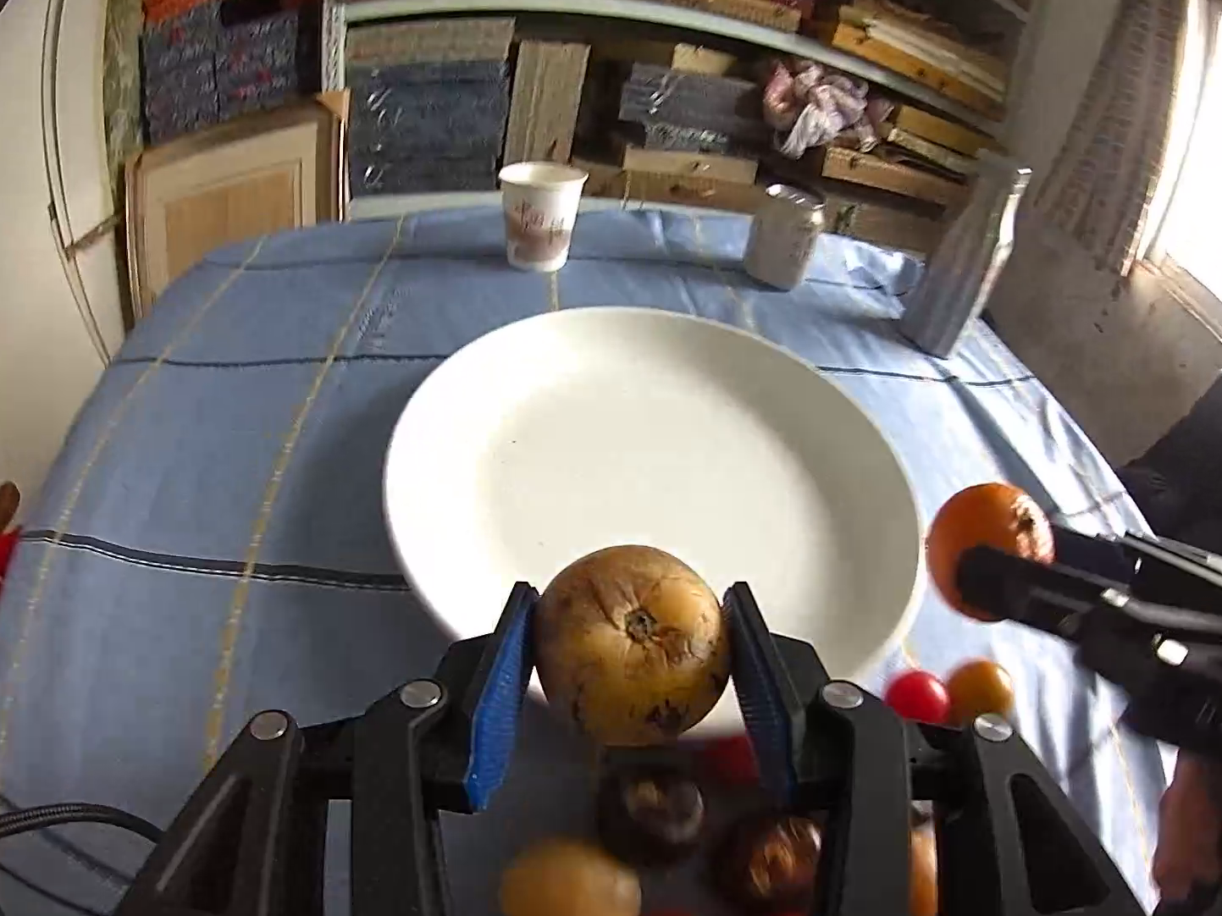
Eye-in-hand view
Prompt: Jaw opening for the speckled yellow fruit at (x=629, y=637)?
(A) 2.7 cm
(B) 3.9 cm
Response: B

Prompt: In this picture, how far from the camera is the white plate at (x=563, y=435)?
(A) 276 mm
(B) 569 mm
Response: A

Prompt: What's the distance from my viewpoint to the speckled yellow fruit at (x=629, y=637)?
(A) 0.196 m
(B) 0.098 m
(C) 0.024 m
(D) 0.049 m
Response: B

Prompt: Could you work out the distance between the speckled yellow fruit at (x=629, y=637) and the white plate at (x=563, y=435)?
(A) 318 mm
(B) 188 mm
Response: B

